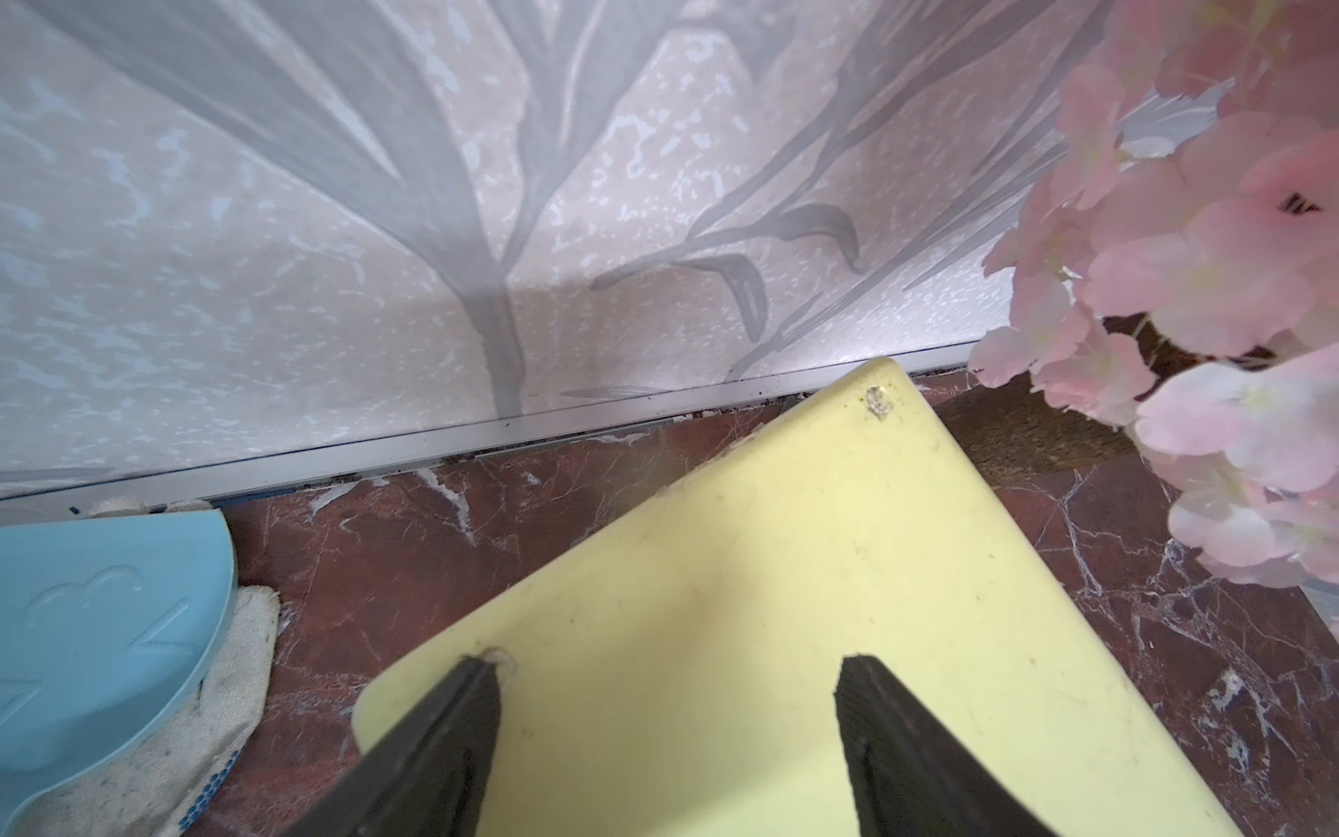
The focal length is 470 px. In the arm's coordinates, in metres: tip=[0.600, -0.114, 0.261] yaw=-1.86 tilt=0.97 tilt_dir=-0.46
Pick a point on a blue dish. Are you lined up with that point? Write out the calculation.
Blue dish: pixel (118, 591)
Going straight down, the gripper lands at: (649, 680)
Gap right in the image ≈ -0.261 m
Gap up in the image ≈ 0.040 m
Image right, in the arm's axes = (cos(yaw), sin(yaw)) = (cos(-1.86), sin(-1.86)) = (-0.285, -0.958)
Image up, in the arm's axes = (-sin(yaw), cos(yaw)) = (0.958, -0.285)
Move = gap right * image right + gap up * image up = -0.261 * (-0.285, -0.958) + 0.040 * (0.958, -0.285) = (0.113, 0.239) m
New position = tip + move = (0.600, -0.114) + (0.113, 0.239) = (0.713, 0.125) m
Length of the move = sqrt(0.113^2 + 0.239^2) = 0.264 m
Lined up (within 0.02 m)? 0.264 >= 0.02, so no
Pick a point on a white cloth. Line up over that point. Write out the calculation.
White cloth: pixel (146, 794)
Going straight down, the gripper lands at: (649, 680)
Gap right in the image ≈ -0.213 m
Gap up in the image ≈ -0.050 m
Image right, in the arm's axes = (cos(yaw), sin(yaw)) = (cos(-1.86), sin(-1.86)) = (-0.285, -0.958)
Image up, in the arm's axes = (-sin(yaw), cos(yaw)) = (0.958, -0.285)
Move = gap right * image right + gap up * image up = -0.213 * (-0.285, -0.958) + (-0.050) * (0.958, -0.285) = (0.013, 0.218) m
New position = tip + move = (0.600, -0.114) + (0.013, 0.218) = (0.613, 0.104) m
Length of the move = sqrt(0.013^2 + 0.218^2) = 0.218 m
Lined up before moving (within 0.02 m)? 0.218 >= 0.02, so no
